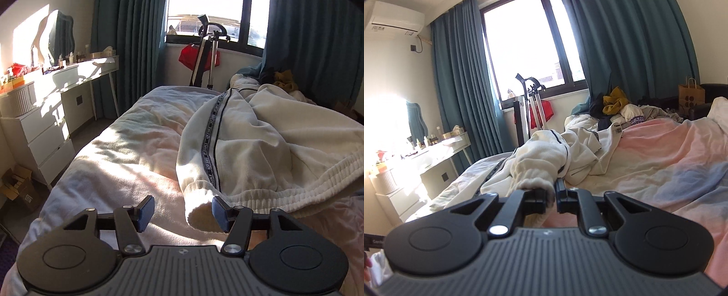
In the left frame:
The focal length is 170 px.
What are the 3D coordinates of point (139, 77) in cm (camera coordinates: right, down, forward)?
(-48.9, -86.8, 165.1)

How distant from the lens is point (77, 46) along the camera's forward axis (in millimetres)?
1202

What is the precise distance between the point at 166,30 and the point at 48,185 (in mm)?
1781

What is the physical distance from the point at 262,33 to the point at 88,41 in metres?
1.919

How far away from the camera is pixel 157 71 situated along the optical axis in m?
1.586

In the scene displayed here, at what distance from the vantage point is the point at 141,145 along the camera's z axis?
14.66 inches

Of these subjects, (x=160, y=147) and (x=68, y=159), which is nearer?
(x=160, y=147)

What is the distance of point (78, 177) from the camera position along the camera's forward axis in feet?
0.887

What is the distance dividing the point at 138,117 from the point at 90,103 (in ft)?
5.655

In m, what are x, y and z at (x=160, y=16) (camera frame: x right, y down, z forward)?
(-0.228, -1.376, 1.221)

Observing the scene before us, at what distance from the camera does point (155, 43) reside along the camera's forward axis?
4.585 ft

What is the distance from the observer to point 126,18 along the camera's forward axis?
1278 mm

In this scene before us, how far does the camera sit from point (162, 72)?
166.5 centimetres

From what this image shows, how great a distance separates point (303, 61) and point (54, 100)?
88.59 inches

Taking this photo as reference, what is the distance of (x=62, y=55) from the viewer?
3.476 ft

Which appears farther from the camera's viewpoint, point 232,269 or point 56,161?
point 56,161

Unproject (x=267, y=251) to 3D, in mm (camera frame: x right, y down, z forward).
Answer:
(33, 37, 54)

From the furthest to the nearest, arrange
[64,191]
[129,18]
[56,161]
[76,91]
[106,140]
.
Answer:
[76,91]
[129,18]
[56,161]
[106,140]
[64,191]

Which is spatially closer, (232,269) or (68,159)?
(232,269)

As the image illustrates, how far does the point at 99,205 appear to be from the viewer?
0.790 ft

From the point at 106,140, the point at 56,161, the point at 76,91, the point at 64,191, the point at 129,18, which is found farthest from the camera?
the point at 76,91

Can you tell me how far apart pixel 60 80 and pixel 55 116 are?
0.251 m

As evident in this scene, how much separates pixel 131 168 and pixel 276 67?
166.7cm
